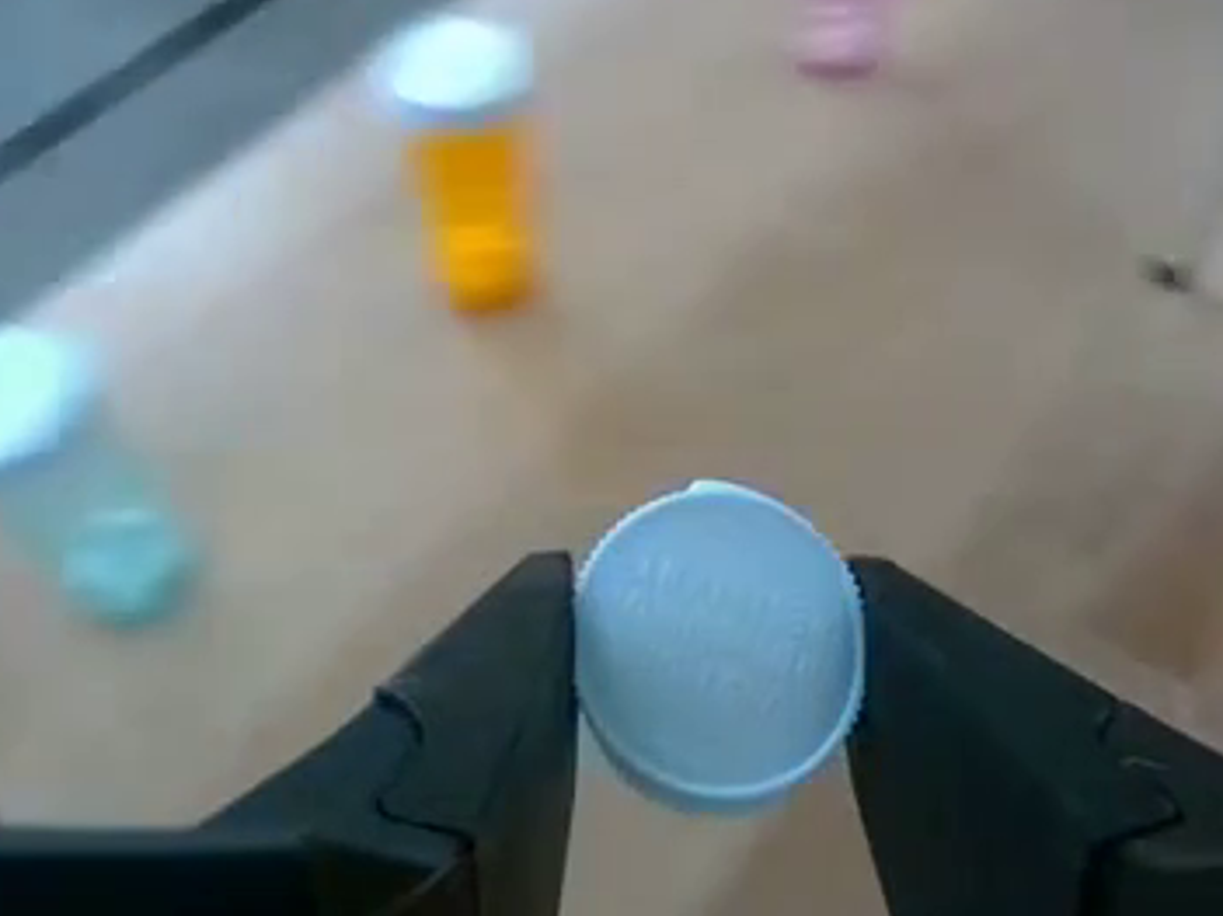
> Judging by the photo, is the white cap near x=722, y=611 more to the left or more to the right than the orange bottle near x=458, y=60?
Right.
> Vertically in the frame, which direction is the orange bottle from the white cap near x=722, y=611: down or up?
Up.
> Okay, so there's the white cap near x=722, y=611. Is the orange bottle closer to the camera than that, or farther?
Farther.
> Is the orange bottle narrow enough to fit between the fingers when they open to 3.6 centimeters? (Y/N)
Y.
